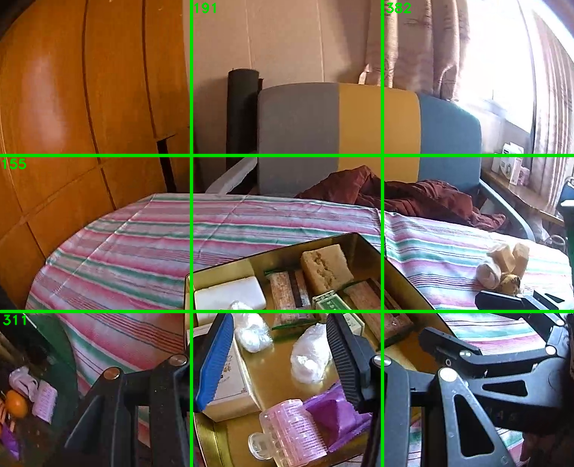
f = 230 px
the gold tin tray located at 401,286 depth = 28 centimetres
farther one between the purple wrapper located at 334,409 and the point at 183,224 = the point at 183,224
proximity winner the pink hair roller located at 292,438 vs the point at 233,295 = the pink hair roller located at 292,438
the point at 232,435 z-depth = 16 centimetres
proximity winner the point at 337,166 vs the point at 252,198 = the point at 252,198
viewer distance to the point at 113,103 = 65 centimetres
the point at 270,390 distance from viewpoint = 21 centimetres
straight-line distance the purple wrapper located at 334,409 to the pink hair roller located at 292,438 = 4 centimetres
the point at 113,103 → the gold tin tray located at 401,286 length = 111 centimetres
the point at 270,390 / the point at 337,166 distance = 94 centimetres
